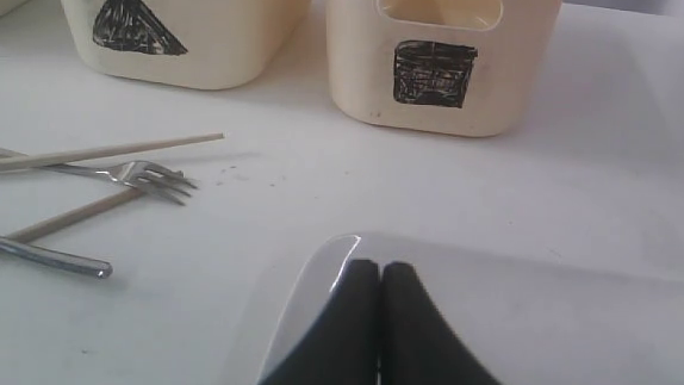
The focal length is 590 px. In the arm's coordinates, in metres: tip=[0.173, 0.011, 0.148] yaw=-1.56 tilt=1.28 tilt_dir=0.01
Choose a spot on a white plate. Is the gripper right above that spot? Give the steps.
White plate: pixel (571, 348)
Going straight down, the gripper lands: below the image
Offset right in the image: about 0.106 m
Offset up in the image: about 0.105 m
Image right, in the arm's axes = (cos(yaw), sin(yaw)) = (cos(-1.56), sin(-1.56)) = (0.011, -1.000)
Image up, in the arm's axes = (-sin(yaw), cos(yaw)) = (1.000, 0.011)
Move = offset right * image right + offset up * image up = 0.106 * (0.011, -1.000) + 0.105 * (1.000, 0.011) = (0.106, -0.105) m
Goal = tip + move = (0.173, 0.011) + (0.106, -0.105) = (0.279, -0.094) m
Distance to move = sqrt(0.106^2 + (-0.105)^2) = 0.149 m
Lined up (within 0.02 m)? 0.149 >= 0.02, so no
